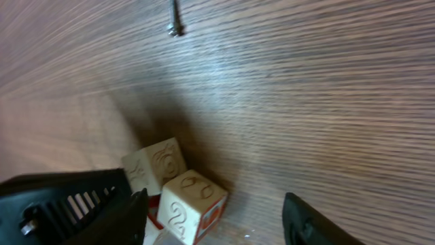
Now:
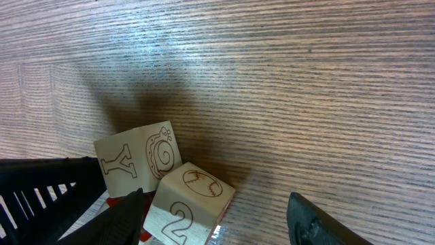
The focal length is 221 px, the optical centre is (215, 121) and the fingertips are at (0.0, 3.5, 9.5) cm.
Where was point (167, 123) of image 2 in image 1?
[172, 139]
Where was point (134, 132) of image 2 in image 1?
[144, 151]
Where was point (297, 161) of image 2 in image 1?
[271, 169]
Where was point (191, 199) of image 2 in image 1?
[183, 201]
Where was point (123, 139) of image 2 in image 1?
[138, 155]
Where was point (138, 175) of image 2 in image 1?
[149, 182]
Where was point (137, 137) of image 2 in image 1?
[146, 155]
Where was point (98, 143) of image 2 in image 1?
[124, 158]
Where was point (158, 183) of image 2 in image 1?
[161, 188]
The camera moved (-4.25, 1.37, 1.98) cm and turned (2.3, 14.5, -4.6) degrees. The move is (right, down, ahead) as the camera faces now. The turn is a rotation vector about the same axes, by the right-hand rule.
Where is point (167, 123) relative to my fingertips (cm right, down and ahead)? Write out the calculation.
Same point in image 1: (172, 139)
Lens distortion: small
Corrected for the turn = (172, 139) rotated by (-2.3, -14.5, 4.6) degrees = (107, 144)
Parallax in x = 107 - 167 = -60 px
Pixels from centre = 107 - 215 = -108 px
Depth = (focal length × move right - pixels from centre × move ahead) / parallax = (221 × (-4.25) - (-108) × 1.98) / (-60) = (-939.25 - (-213.84)) / (-60) = -725.41 / (-60) = 12.1 cm
Right of the camera = (x - centre x) × depth / focal length = (167 - 215) × 12.1 / 221 = -2.6 cm
Down from the camera = (y - centre y) × depth / focal length = (123 - 121) × 12.1 / 221 = 0.1 cm
From the fingertips = (right, down, depth) - fingertips = (-2.6, 0.1, 12.1) - (0.0, 3.5, 9.5) = (-2.6, -3.4, 2.6) cm
If I closed now, would that point be between the fingertips? no
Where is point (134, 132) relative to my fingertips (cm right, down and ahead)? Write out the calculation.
Same point in image 1: (144, 151)
Lens distortion: small
Corrected for the turn = (144, 151) rotated by (-2.3, -14.5, 4.6) degrees = (72, 156)
Parallax in x = 72 - 134 = -62 px
Pixels from centre = 72 - 215 = -143 px
Depth = (focal length × move right - pixels from centre × move ahead) / parallax = (221 × (-4.25) - (-143) × 1.98) / (-62) = (-939.25 - (-283.14)) / (-62) = -656.11 / (-62) = 10.6 cm
Right of the camera = (x - centre x) × depth / focal length = (134 - 215) × 10.6 / 221 = -3.9 cm
Down from the camera = (y - centre y) × depth / focal length = (132 - 121) × 10.6 / 221 = 0.5 cm
From the fingertips = (right, down, depth) - fingertips = (-3.9, 0.5, 10.6) - (0.0, 3.5, 9.5) = (-3.9, -3.0, 1.1) cm
If I closed now, would that point be between the fingertips? no
